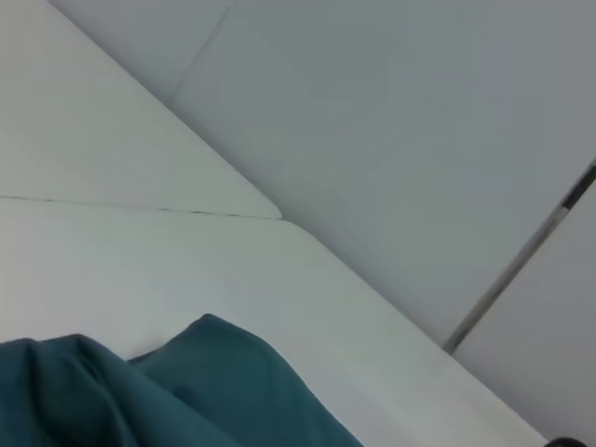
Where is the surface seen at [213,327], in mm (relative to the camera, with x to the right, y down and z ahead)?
(-46, 56, 488)

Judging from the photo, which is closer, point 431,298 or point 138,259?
point 138,259

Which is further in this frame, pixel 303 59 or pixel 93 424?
pixel 303 59

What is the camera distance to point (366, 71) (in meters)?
0.854

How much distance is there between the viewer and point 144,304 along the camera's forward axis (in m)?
0.514

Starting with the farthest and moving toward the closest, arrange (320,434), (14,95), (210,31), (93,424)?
1. (210,31)
2. (14,95)
3. (320,434)
4. (93,424)

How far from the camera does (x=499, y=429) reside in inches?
28.37

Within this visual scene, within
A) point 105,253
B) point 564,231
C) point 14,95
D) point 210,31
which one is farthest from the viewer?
point 210,31

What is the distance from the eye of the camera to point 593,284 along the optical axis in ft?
2.558

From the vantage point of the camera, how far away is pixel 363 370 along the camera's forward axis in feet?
2.112

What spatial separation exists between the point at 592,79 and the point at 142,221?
402 mm

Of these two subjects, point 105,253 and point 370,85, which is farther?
point 370,85

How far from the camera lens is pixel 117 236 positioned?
57.1 cm

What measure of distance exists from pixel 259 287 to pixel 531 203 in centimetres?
27.4

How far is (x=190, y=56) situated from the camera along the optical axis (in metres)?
0.936

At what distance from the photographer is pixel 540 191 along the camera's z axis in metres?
0.794

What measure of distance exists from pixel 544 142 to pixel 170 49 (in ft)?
1.298

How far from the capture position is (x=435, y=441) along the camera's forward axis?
2.024 ft

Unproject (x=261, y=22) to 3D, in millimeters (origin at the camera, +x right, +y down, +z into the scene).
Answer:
(-37, -202, 900)

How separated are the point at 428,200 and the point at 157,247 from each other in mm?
318

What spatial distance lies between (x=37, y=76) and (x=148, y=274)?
0.945ft

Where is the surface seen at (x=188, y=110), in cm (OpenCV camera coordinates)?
(-11.5, -11.9, 93.7)

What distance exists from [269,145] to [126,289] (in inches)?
15.97
